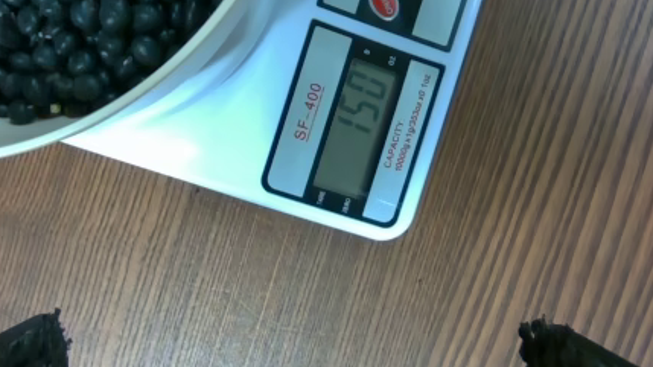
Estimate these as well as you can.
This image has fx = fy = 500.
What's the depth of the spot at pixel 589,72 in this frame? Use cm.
The depth is 21.1cm.
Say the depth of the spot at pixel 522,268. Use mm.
Roughly 213mm.
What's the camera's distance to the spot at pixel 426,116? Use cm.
That's 19.4cm.
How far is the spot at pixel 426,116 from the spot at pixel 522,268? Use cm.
Just about 7.8cm.
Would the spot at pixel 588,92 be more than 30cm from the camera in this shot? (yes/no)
no
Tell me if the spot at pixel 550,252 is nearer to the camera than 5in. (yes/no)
no
